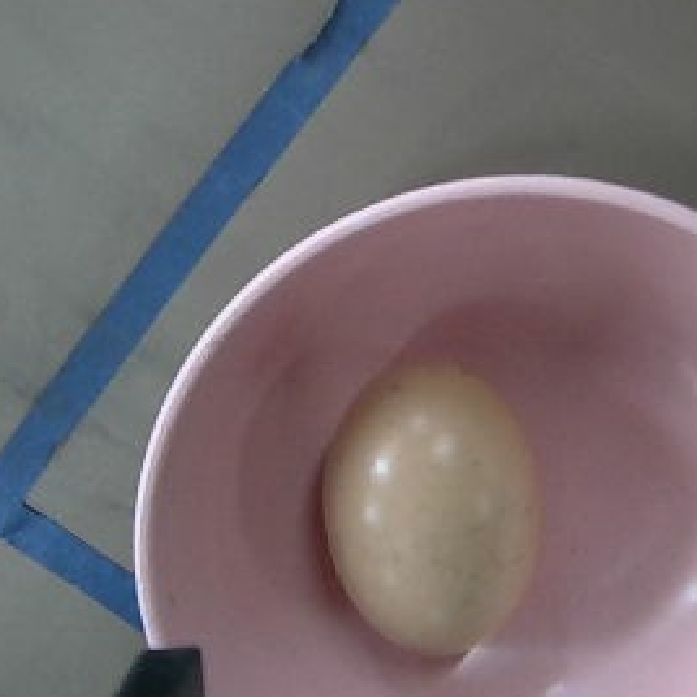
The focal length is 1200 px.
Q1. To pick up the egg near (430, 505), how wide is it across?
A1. about 4.4 centimetres

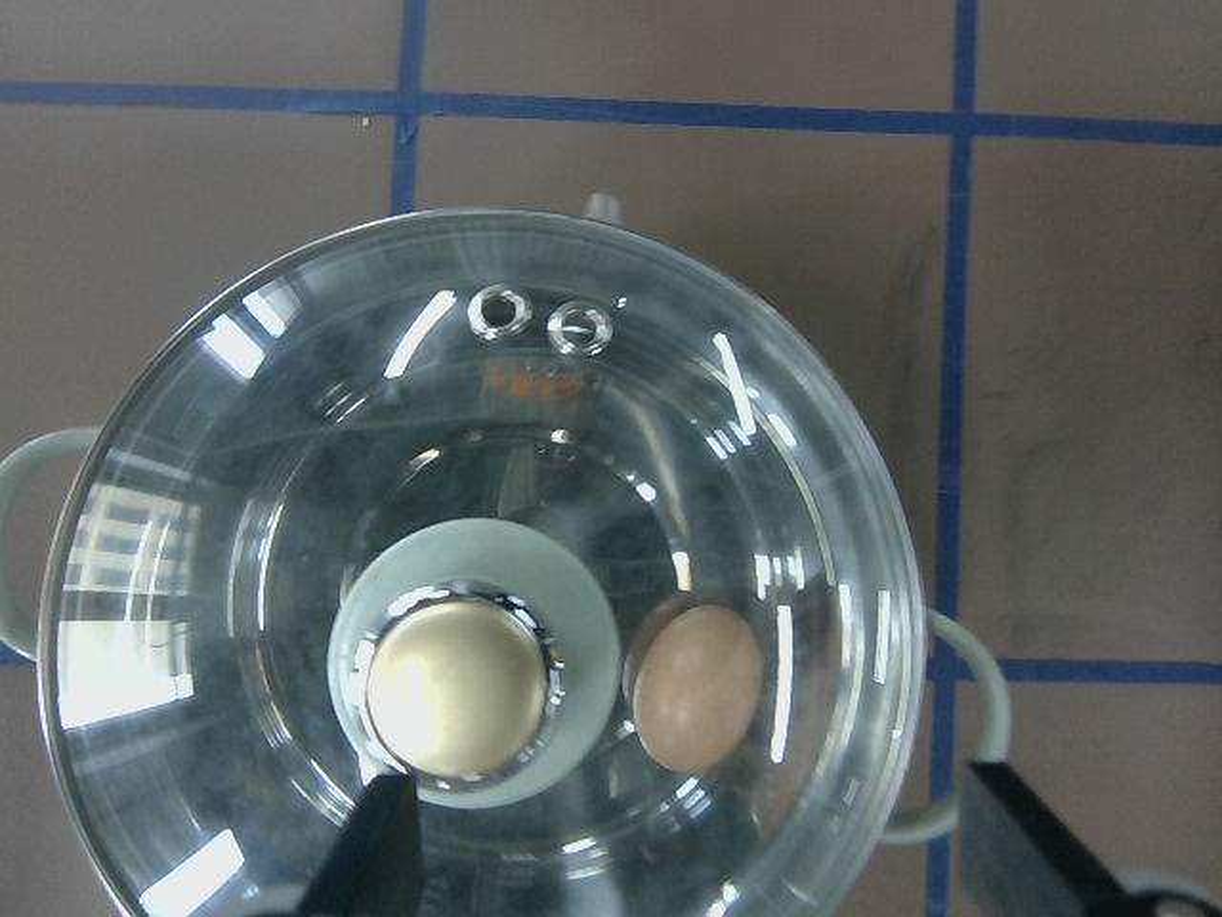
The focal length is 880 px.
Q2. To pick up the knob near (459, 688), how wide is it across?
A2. about 3.7 centimetres

